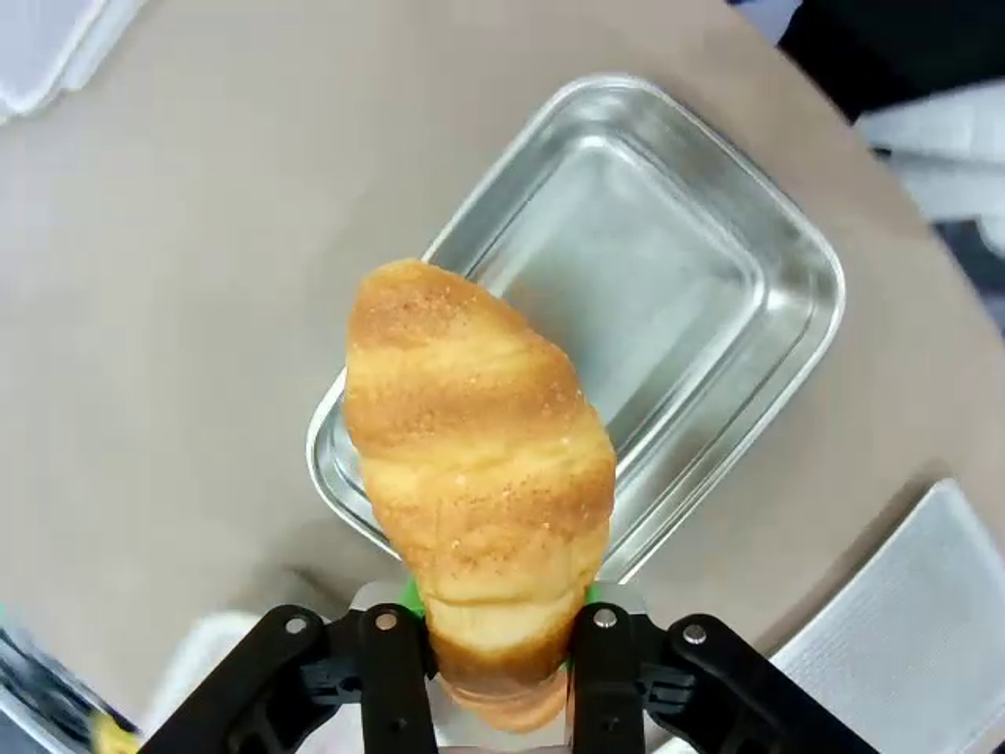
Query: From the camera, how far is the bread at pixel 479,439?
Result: 3.9 in
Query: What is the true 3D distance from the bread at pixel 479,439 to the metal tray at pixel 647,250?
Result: 6.0 in
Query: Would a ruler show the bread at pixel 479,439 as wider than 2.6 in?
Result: no
